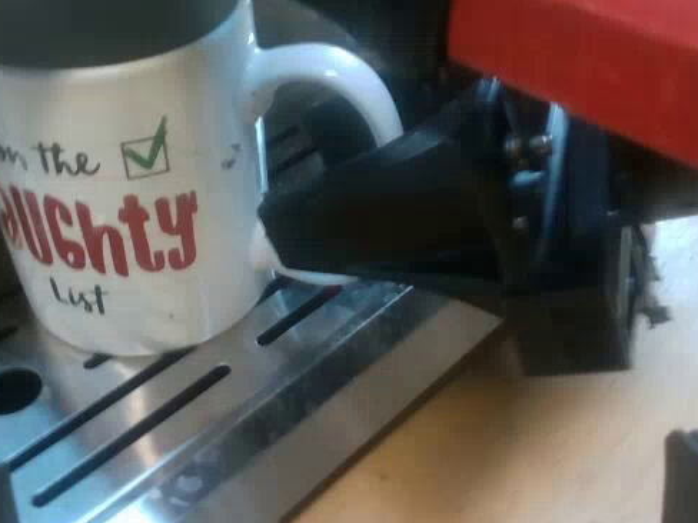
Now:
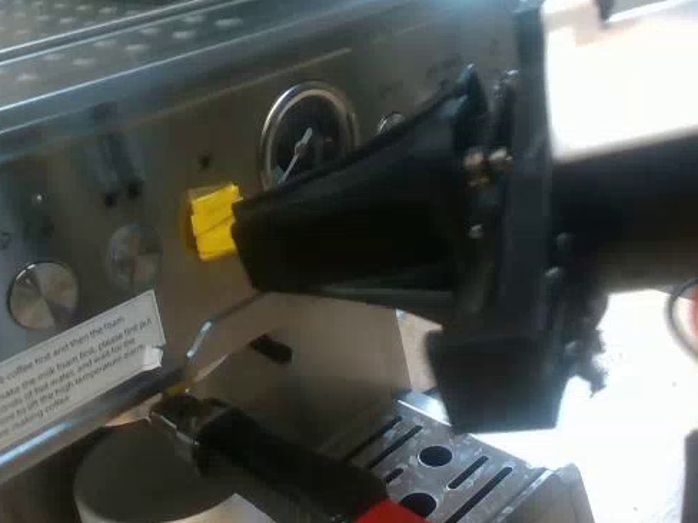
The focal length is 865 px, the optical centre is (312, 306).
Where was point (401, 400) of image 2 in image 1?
hidden
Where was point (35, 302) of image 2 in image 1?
out of view
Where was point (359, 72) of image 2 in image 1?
out of view
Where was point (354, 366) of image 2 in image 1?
out of view
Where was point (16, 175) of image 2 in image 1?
out of view
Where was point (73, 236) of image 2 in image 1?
out of view
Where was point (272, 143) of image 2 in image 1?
out of view
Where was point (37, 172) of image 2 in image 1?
out of view
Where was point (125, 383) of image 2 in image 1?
out of view
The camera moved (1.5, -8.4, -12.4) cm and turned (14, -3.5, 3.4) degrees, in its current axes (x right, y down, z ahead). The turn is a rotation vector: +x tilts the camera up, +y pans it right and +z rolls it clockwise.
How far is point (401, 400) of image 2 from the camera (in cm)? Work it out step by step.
Match in image 1: hidden, so can't triangulate
Depth ≈ 54.9 cm
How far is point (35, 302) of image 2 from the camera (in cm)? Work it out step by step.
Match in image 1: out of view, so can't triangulate
Depth ≈ 23.2 cm
